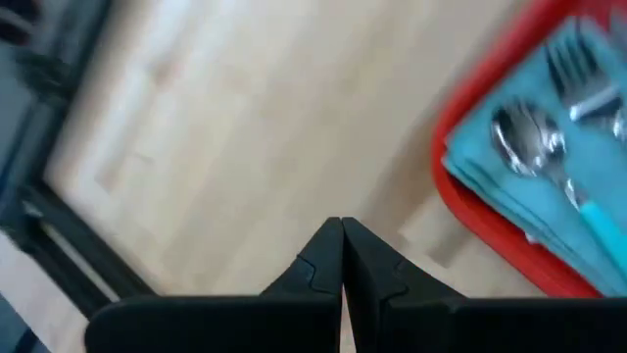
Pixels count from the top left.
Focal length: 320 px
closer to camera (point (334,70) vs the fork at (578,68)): The fork at (578,68).
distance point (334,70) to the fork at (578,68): 166 millimetres.
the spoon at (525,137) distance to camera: 211 millimetres.
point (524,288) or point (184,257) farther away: Point (184,257).
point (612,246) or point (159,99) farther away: Point (159,99).
